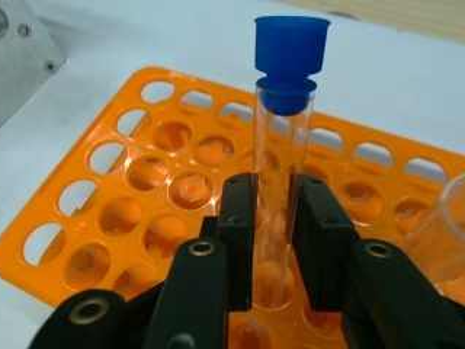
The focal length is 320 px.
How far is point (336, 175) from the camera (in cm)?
13.5
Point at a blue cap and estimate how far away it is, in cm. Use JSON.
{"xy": [289, 48], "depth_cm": 6.0}
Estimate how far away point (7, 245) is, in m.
0.127
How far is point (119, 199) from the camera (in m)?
0.136
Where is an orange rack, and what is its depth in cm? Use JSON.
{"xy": [121, 204], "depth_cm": 13.6}
